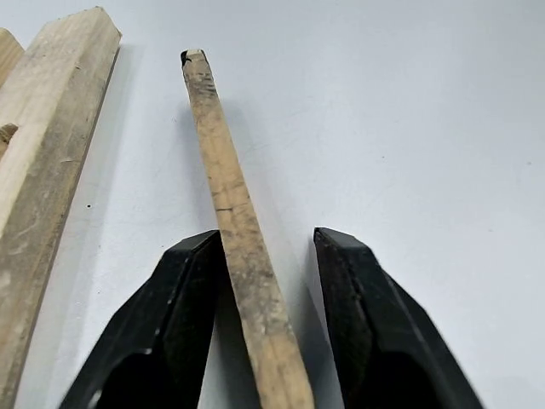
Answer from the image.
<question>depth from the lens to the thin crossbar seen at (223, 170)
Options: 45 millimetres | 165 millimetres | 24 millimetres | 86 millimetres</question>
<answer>86 millimetres</answer>
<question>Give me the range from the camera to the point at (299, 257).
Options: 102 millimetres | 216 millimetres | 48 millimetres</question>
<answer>102 millimetres</answer>
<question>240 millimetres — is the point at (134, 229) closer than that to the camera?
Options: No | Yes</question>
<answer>Yes</answer>
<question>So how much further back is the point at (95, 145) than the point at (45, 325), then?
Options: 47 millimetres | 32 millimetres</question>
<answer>47 millimetres</answer>
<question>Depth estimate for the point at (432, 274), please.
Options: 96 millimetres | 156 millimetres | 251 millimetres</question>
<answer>96 millimetres</answer>
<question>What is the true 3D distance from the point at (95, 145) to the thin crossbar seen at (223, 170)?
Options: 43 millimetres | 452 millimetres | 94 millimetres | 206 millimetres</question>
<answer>94 millimetres</answer>
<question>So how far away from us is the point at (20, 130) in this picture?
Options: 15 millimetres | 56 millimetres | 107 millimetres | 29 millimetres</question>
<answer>107 millimetres</answer>
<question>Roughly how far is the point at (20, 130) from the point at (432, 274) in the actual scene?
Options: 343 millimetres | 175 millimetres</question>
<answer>175 millimetres</answer>
